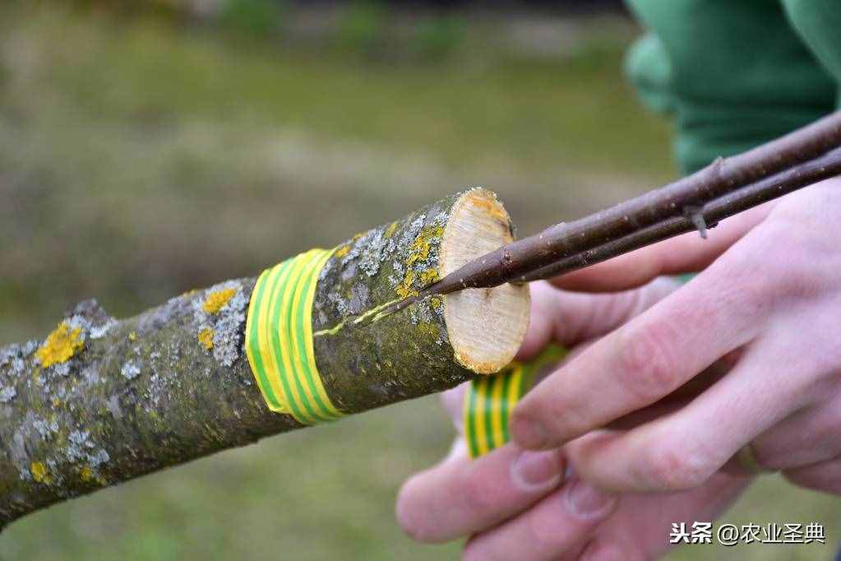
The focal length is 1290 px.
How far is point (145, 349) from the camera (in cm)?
33.2
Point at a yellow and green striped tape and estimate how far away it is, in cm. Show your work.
Location: (288, 338)
Edges: (284, 261), (298, 420)
Size in the image = √((298 - 284)² + (420 - 261)²) = 160 px
Actual size ≈ 4.0 cm
Depth = focal length · actual size / size in the image = 1290 · 4.0 / 160 = 32.2 cm
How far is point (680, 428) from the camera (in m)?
0.309
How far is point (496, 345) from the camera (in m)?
0.320
